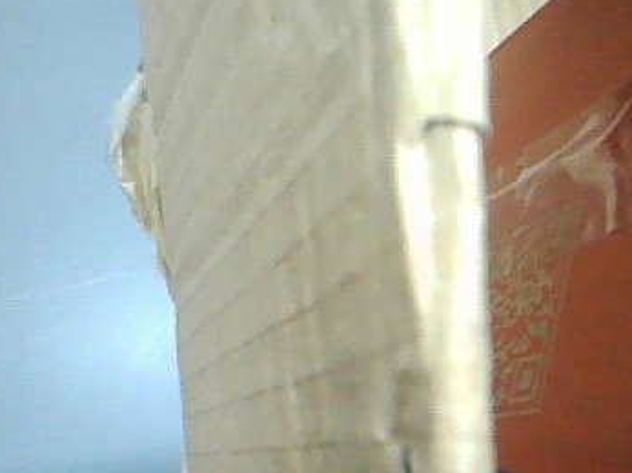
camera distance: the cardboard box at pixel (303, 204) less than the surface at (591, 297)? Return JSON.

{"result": true}

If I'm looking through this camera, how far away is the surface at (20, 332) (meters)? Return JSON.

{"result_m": 1.069}

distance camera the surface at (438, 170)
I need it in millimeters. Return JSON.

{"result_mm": 75}

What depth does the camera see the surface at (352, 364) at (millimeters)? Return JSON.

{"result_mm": 89}

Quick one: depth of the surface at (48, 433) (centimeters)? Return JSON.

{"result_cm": 105.2}

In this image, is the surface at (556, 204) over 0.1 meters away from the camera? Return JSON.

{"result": true}

